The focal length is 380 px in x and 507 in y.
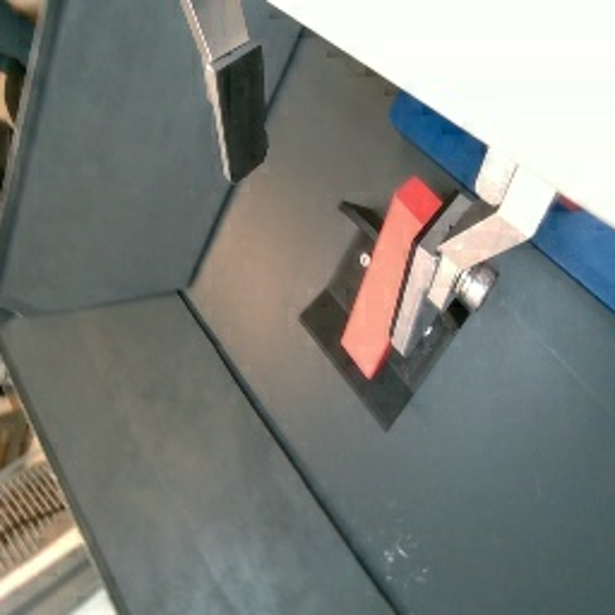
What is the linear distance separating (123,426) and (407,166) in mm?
383

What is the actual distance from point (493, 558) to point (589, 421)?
0.126m

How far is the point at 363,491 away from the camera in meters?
0.401

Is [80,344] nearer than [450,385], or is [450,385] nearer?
[450,385]

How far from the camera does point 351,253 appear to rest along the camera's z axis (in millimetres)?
378

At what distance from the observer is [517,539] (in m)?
0.330

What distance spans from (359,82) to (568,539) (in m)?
0.359

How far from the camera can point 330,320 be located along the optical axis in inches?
15.03

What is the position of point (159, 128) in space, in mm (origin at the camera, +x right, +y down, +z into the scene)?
(-156, -149, 414)

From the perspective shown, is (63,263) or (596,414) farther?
(63,263)

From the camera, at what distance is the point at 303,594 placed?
0.387 m

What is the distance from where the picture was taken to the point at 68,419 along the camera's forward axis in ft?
1.453

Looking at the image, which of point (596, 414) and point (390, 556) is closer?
point (596, 414)

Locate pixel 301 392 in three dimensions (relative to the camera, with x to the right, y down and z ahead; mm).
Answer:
(1, 74, 430)

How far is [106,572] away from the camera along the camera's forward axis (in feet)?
1.291

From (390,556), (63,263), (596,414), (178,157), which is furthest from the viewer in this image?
(63,263)

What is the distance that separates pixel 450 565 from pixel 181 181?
42.2 centimetres

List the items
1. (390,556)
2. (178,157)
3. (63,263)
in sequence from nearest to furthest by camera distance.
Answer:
(390,556)
(178,157)
(63,263)

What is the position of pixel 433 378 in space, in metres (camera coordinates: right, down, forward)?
(0.127, 0.051, 0.356)

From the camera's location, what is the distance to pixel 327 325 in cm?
37.9

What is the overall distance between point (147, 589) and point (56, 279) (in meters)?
0.304

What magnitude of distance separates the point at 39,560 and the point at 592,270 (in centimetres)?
59.4

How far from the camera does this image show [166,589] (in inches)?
15.15
